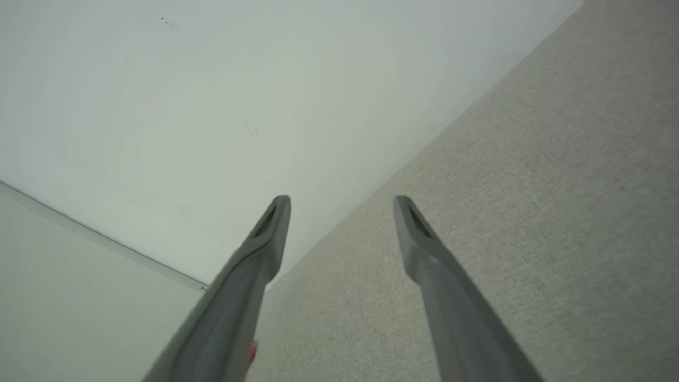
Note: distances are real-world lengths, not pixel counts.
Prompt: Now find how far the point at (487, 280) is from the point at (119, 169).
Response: Estimated: 91.2 cm.

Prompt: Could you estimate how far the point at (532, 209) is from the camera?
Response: Maybe 19.7 cm.

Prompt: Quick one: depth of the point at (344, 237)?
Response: About 45.1 cm.

